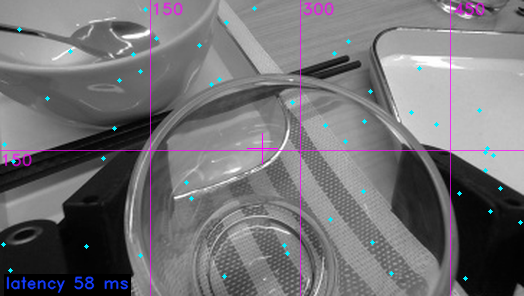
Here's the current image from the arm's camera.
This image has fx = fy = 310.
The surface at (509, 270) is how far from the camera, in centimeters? 7.0 cm
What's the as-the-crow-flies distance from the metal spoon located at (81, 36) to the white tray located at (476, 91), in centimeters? 25.5 cm
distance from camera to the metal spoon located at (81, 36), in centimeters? 17.1 cm
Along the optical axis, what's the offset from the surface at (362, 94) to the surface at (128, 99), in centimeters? -7.9 cm
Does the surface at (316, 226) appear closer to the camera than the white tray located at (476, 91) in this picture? Yes
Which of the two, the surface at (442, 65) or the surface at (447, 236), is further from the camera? The surface at (442, 65)
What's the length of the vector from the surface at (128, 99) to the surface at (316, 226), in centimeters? 10.0 cm
